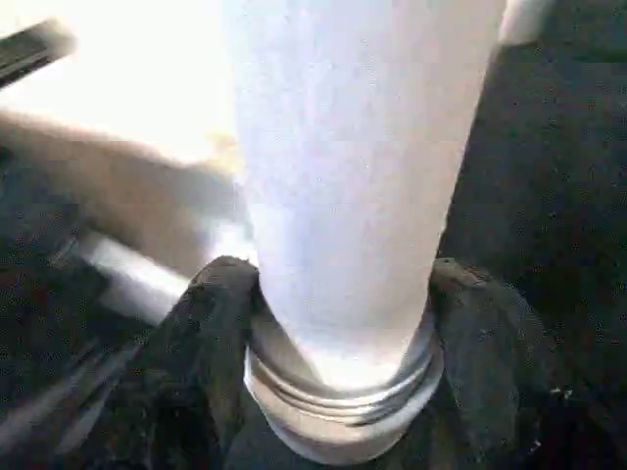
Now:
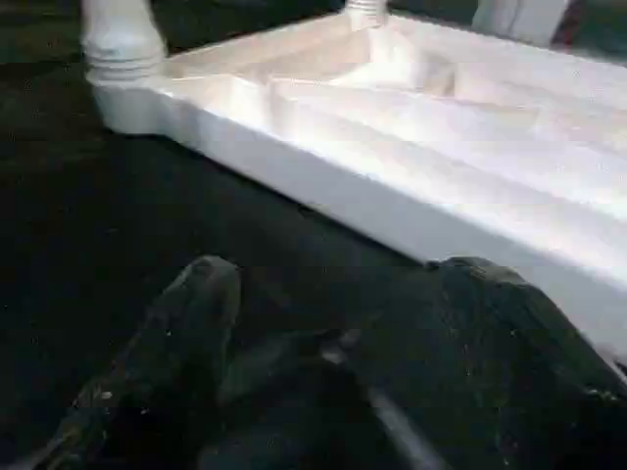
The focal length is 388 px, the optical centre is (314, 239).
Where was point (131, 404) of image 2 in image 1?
on the gripper
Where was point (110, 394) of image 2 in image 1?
on the gripper
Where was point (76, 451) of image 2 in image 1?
on the gripper
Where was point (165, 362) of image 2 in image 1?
on the gripper
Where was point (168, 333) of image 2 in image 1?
on the gripper
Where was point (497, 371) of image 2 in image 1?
on the gripper
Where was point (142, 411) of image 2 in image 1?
on the gripper
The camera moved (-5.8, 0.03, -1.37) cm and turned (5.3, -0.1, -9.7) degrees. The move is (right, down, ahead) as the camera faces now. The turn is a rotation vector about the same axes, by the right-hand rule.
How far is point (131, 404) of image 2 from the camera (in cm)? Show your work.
In image 1: it moves with the camera, so can't triangulate
Depth by eye ≈ 5.6 cm
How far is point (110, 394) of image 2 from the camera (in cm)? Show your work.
In image 1: it moves with the camera, so can't triangulate
Depth by eye ≈ 5.6 cm
